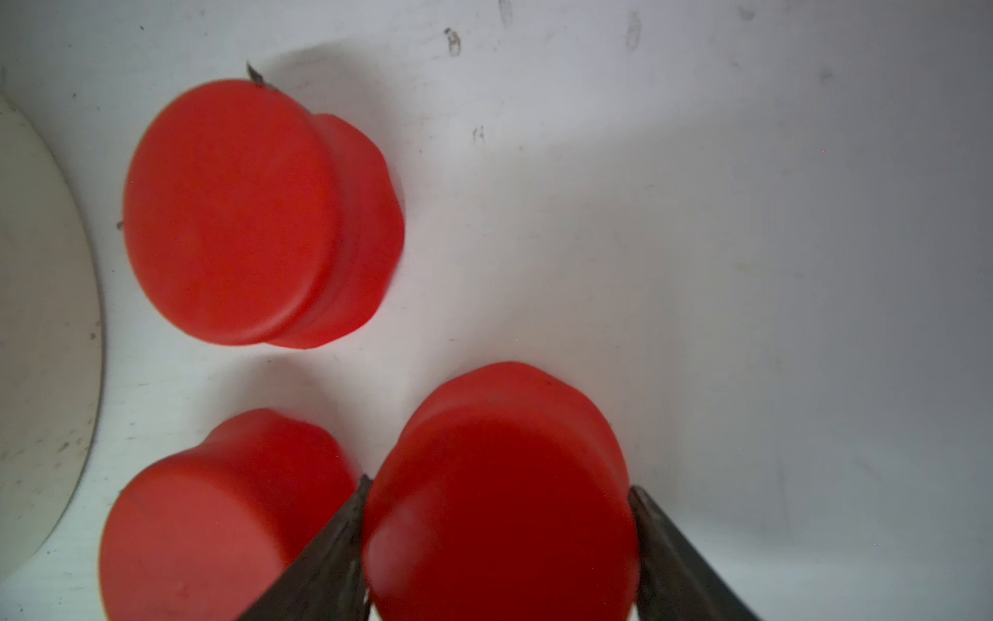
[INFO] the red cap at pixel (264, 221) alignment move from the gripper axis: 59 mm to the left, then 67 mm up
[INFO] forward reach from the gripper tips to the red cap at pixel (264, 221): 23 mm
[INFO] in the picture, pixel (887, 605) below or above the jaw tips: below
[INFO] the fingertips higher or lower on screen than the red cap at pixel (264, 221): lower
